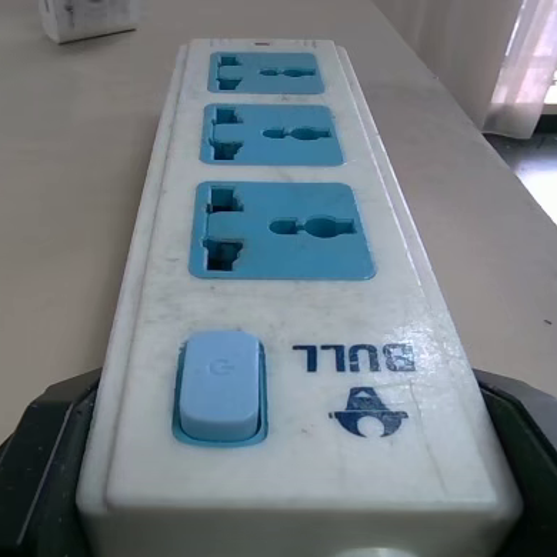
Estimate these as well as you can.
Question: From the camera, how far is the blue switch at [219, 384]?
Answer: about 7.8 cm

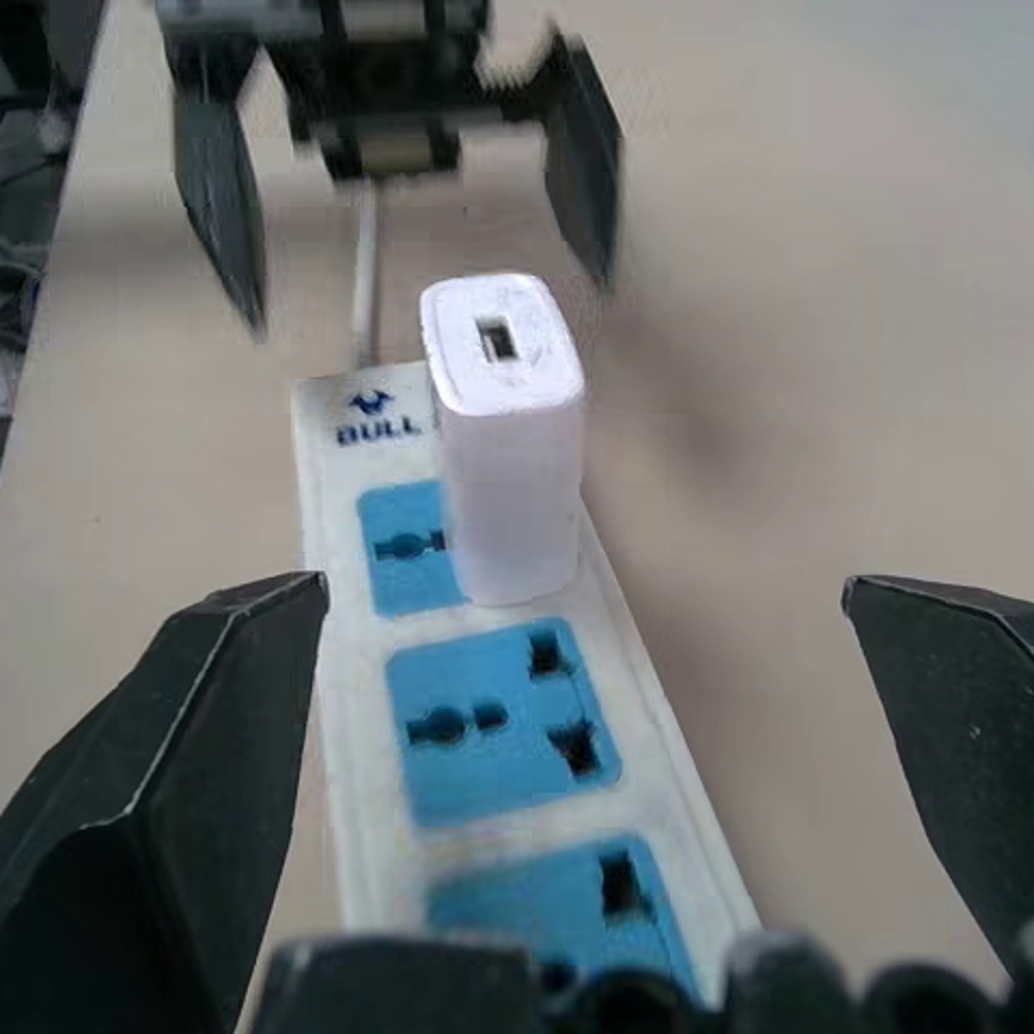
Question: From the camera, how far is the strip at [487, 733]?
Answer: about 14.5 cm

